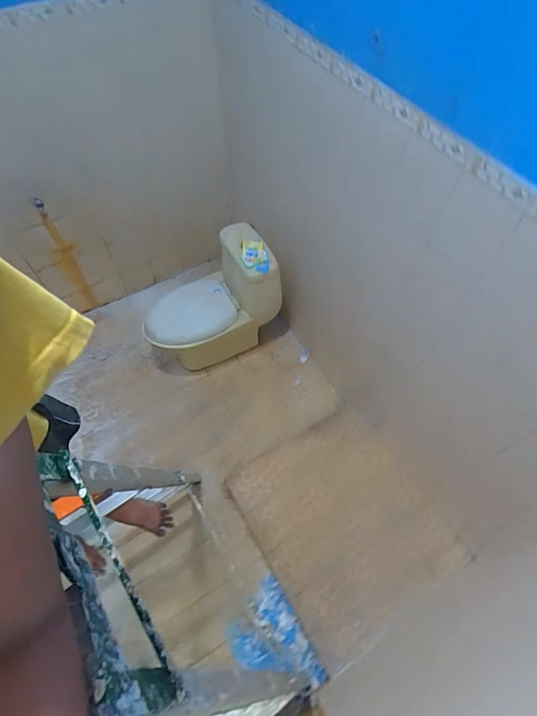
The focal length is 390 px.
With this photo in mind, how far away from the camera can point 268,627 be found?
1747 millimetres

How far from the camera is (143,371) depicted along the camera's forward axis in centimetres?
232.7

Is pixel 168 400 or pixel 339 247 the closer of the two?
pixel 339 247

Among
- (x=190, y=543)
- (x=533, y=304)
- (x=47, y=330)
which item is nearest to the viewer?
(x=47, y=330)

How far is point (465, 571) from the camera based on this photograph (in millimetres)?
1669

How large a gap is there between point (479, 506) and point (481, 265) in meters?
1.01

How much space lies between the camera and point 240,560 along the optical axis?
1.90 metres

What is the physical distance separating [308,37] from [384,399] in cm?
149.9

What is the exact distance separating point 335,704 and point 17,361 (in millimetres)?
1896

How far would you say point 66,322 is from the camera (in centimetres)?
20.6

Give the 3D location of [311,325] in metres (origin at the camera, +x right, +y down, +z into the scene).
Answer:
(0.258, -0.194, 2.340)

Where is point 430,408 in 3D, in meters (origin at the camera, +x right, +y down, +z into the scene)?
(0.751, 0.234, 1.832)

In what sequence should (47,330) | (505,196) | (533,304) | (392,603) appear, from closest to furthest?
(47,330) → (505,196) → (533,304) → (392,603)

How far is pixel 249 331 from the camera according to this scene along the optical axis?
2168 millimetres

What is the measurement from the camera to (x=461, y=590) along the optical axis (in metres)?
1.63

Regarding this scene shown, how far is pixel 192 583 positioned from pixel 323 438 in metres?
0.93

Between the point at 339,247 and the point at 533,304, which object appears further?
the point at 339,247

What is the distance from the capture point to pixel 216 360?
2342mm

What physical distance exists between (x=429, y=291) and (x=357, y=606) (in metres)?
1.40

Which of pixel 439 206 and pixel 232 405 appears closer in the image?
pixel 439 206

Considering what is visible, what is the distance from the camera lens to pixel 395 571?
5.780ft

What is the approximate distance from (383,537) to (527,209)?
146.8 cm

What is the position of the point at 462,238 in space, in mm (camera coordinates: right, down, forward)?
(672, -415, 1367)
